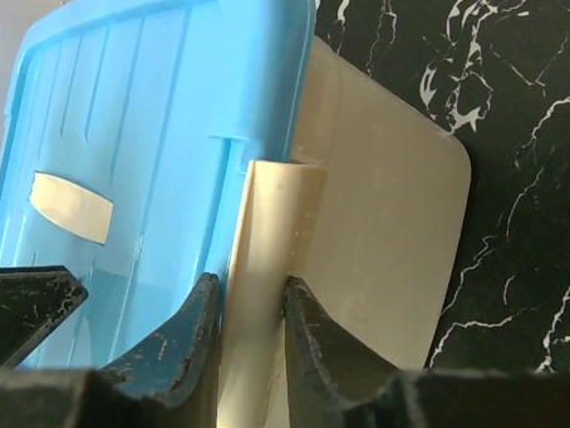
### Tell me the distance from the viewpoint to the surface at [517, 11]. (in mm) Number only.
290

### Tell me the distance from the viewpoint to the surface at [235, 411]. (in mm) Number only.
142

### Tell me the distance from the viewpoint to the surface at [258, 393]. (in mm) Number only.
144

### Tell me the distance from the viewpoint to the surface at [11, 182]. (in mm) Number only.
341

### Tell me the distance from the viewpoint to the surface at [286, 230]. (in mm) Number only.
142

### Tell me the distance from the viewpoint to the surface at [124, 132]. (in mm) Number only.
212

